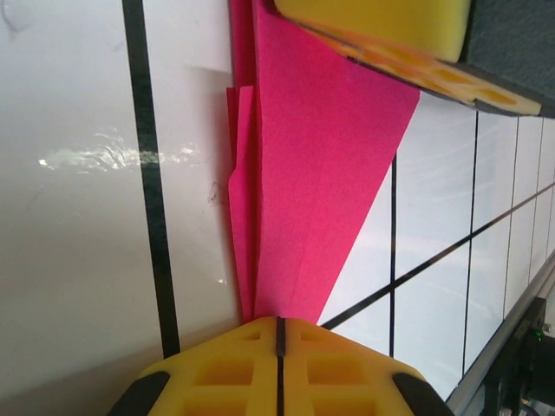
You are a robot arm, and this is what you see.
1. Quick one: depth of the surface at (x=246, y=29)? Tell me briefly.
Around 8.0 centimetres.
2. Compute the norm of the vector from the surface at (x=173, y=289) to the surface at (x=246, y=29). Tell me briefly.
6.2 centimetres or so.
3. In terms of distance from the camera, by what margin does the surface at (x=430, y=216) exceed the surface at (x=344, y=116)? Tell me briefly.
I'd say 6.0 centimetres.
